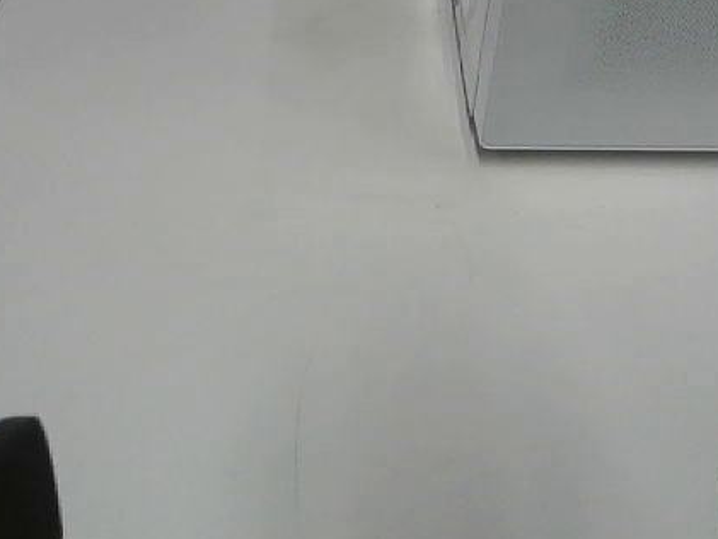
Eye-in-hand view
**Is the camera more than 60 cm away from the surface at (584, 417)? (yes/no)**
No.

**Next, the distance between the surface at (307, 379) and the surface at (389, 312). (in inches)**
2.4 in.

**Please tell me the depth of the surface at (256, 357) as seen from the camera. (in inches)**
17.3 in.

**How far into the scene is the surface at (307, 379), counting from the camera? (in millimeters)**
432 mm.

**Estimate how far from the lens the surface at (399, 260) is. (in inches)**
19.1 in.

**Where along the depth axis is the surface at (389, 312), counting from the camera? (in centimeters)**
46.0 cm.

